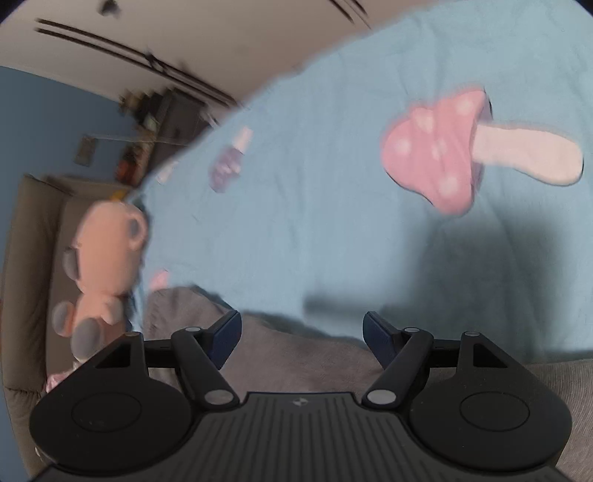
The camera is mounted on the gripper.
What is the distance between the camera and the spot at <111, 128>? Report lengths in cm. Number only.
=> 120.8
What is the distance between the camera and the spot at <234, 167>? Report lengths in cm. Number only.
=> 40.8
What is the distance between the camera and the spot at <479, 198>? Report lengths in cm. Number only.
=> 16.6
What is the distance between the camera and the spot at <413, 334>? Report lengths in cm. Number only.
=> 9.1
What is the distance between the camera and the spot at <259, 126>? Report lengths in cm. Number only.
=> 38.6
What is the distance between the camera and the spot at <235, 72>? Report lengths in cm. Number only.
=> 124.4
